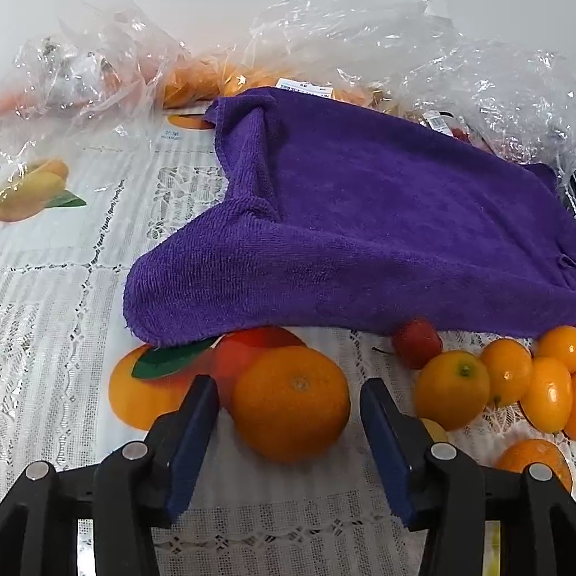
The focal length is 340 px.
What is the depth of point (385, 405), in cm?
9.5
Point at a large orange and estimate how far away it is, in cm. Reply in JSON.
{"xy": [291, 402], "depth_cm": 10.2}
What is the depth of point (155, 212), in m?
0.183
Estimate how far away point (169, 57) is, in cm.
25.3
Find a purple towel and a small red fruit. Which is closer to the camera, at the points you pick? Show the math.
Purple towel: pixel (379, 223), depth ~ 21.4 cm
Small red fruit: pixel (417, 343), depth ~ 14.0 cm
Comparison: 14.0 < 21.4
Closer: small red fruit
